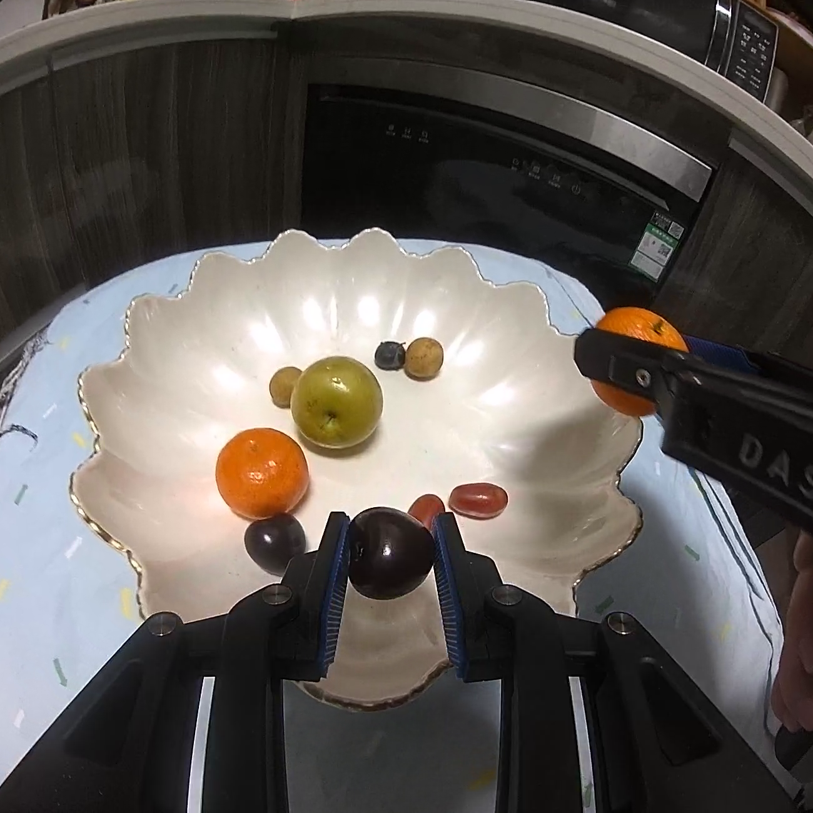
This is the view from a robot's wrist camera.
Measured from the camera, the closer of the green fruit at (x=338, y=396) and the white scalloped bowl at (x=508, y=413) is the green fruit.
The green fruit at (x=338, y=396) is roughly 46 mm across.
